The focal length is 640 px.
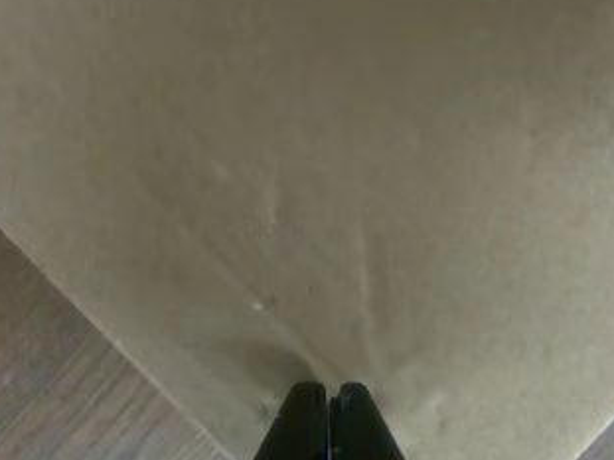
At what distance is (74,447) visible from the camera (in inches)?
8.75

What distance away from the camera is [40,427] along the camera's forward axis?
0.220 meters

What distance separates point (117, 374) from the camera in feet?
0.720

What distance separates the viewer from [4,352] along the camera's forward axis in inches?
8.46

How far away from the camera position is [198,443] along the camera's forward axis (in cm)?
22.6

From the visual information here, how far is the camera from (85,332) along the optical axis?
0.216m

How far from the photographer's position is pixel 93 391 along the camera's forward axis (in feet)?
0.721

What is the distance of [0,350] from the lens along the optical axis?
215mm
